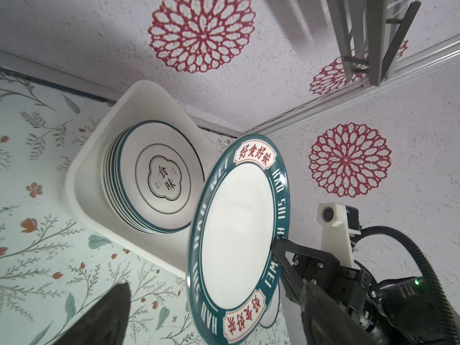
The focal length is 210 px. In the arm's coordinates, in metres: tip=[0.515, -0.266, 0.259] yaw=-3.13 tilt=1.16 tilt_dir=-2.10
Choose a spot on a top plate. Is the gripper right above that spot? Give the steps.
Top plate: at (241, 215)
Spot straight below the gripper: (55, 285)
Offset right in the picture: about 0.079 m
Offset up in the picture: about 0.057 m
Picture right, in the arm's axes = (cos(yaw), sin(yaw)) = (cos(-3.13), sin(-3.13)) = (-1.000, -0.012)
Picture up, in the arm's axes = (-sin(yaw), cos(yaw)) = (0.012, -1.000)
Move = offset right * picture right + offset up * picture up = 0.079 * (-1.000, -0.012) + 0.057 * (0.012, -1.000) = (-0.078, -0.058) m
New position = tip + move = (0.515, -0.266) + (-0.078, -0.058) = (0.437, -0.324) m
Distance to move = sqrt((-0.078)^2 + (-0.058)^2) = 0.097 m
Lined up (within 0.02 m)? 0.097 >= 0.02, so no
